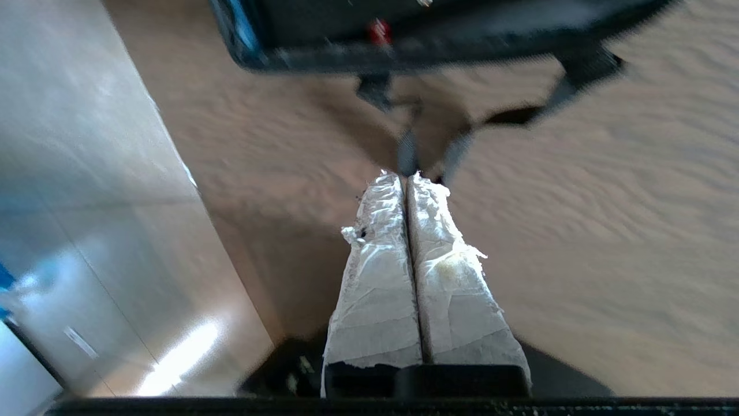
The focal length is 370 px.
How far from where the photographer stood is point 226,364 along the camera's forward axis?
39.18 inches

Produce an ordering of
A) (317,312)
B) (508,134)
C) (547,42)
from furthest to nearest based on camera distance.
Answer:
(317,312) > (508,134) > (547,42)

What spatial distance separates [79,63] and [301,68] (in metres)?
0.587

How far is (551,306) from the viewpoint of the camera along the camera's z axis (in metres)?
0.473

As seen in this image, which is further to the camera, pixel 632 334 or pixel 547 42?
pixel 632 334

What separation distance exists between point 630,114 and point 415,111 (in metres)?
0.206

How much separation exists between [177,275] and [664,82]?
2.973 ft

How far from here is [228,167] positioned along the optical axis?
0.596 m

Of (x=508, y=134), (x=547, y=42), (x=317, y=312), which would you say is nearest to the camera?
(x=547, y=42)

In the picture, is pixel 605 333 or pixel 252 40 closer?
pixel 252 40

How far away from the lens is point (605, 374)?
49.5 cm

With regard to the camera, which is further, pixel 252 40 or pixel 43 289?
pixel 43 289

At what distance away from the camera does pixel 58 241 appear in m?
1.037

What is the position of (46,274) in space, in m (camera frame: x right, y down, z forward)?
(-1.070, 0.204, 1.214)

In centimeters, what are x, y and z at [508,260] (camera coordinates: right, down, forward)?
(17.0, 6.1, 46.4)

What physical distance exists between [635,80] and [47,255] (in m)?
1.479

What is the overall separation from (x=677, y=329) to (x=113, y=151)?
36.13 inches

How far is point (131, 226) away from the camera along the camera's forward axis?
80.9cm

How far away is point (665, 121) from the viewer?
0.328 m

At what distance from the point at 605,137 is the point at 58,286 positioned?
5.172ft

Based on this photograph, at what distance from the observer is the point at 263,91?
0.497 meters

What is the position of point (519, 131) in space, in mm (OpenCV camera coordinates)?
(153, -83, 386)

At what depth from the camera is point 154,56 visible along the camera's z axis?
55.0 centimetres
